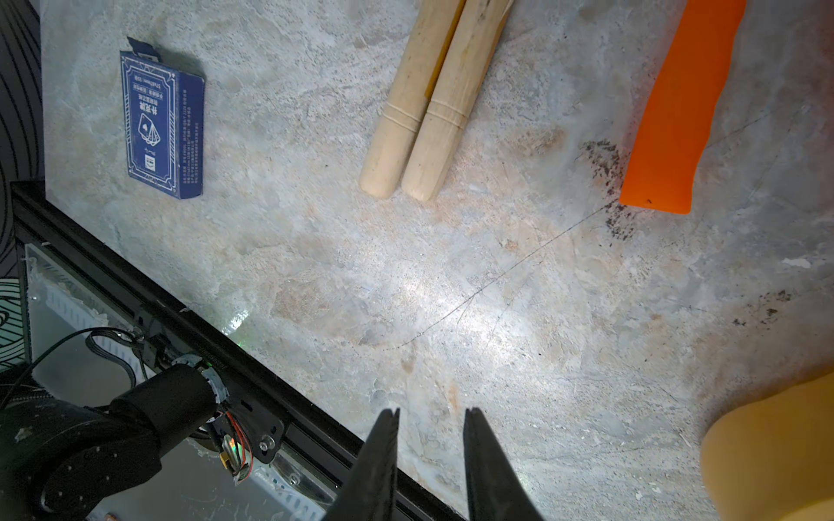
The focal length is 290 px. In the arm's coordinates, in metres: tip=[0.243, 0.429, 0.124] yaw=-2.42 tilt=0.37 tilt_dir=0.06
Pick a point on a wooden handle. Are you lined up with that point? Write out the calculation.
Wooden handle: at (412, 87)
Spot straight below the gripper: (476, 294)
Offset right in the image ≈ -0.037 m
Offset up in the image ≈ 0.119 m
Image right, in the arm's axes = (cos(yaw), sin(yaw)) = (cos(-2.42), sin(-2.42)) = (-0.751, -0.661)
Image up, in the arm's axes = (-sin(yaw), cos(yaw)) = (0.661, -0.751)
Move = offset right × image right + offset up × image up = -0.037 × (-0.751, -0.661) + 0.119 × (0.661, -0.751) = (0.106, -0.065) m
New position = tip + move = (0.243, 0.429) + (0.106, -0.065) = (0.349, 0.364) m
Length of the move = √(0.106² + (-0.065)²) = 0.124 m
Lined up (within 0.02 m)? 0.124 ≥ 0.02, so no
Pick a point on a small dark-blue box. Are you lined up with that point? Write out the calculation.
Small dark-blue box: at (160, 91)
Spot straight below the gripper: (476, 294)
Offset right in the image ≈ -0.236 m
Offset up in the image ≈ 0.133 m
Image right, in the arm's axes = (cos(yaw), sin(yaw)) = (cos(-2.42), sin(-2.42)) = (-0.751, -0.661)
Image up, in the arm's axes = (-sin(yaw), cos(yaw)) = (0.661, -0.751)
Move = offset right × image right + offset up × image up = -0.236 × (-0.751, -0.661) + 0.133 × (0.661, -0.751) = (0.265, 0.056) m
New position = tip + move = (0.243, 0.429) + (0.265, 0.056) = (0.508, 0.485) m
Length of the move = √(0.265² + 0.056²) = 0.271 m
Lined up (within 0.02 m)? 0.271 ≥ 0.02, so no
